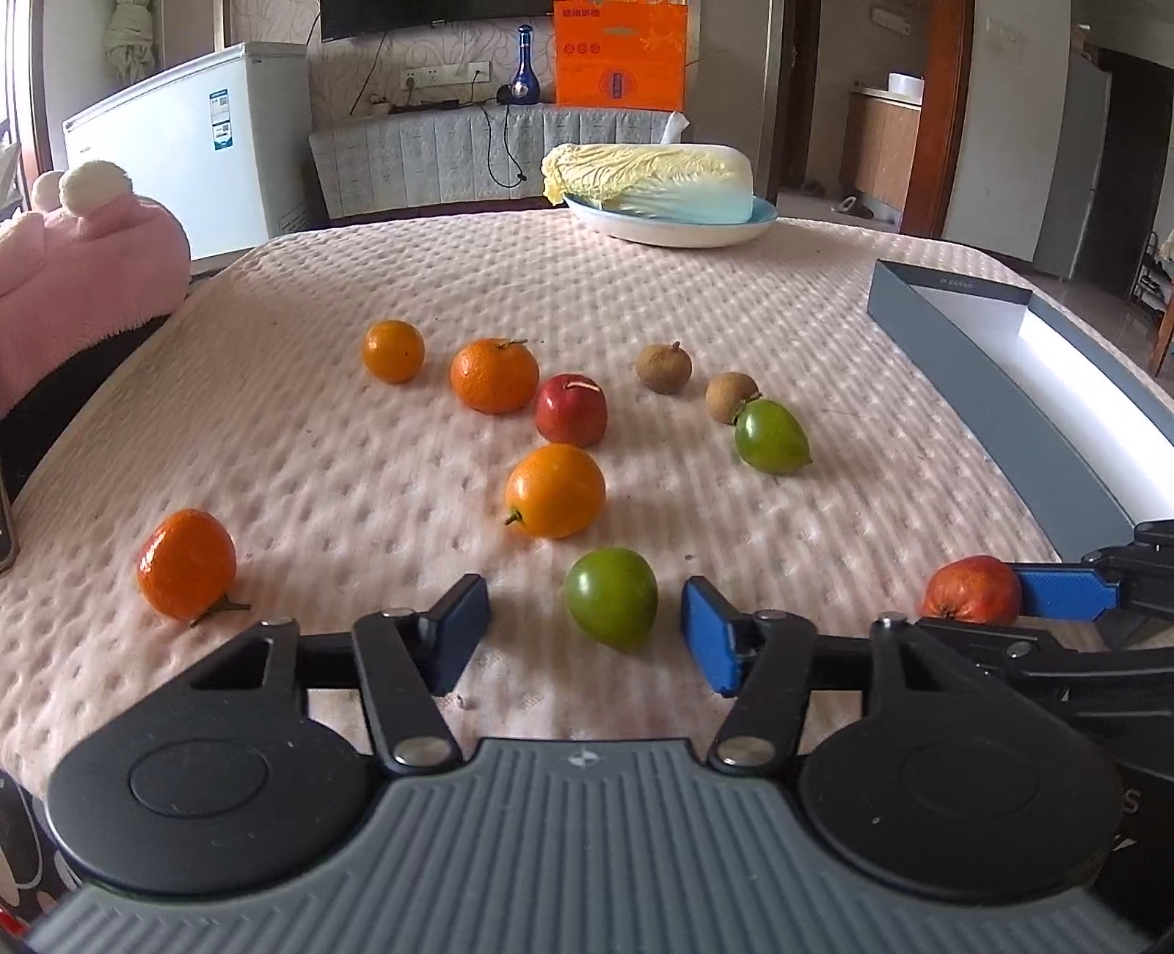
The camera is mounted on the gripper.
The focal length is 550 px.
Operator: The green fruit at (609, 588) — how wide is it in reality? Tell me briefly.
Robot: The green fruit at (609, 588): about 27 mm.
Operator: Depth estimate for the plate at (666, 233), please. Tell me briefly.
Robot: It's roughly 414 mm from the lens.
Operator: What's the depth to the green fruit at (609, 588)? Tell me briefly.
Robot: The depth is 148 mm.
